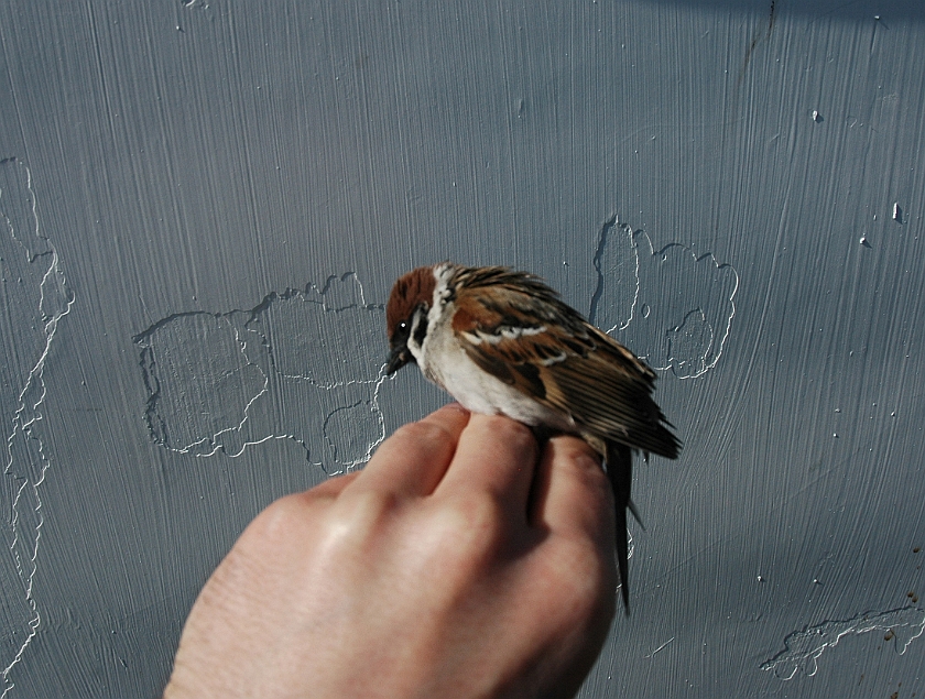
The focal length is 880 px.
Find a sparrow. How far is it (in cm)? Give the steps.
Location: (531, 368)
Opposite edges: (399, 279), (673, 457)
Size in pixels = √((673 − 399)² + (457 − 279)²) = 327 px
True size ≈ 8.6 cm
Depth = focal length × true size / size in pixels = 880 × 8.6 / 327 = 23.1 cm
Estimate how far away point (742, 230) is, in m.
0.283
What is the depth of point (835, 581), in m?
0.313
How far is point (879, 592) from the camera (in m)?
0.317
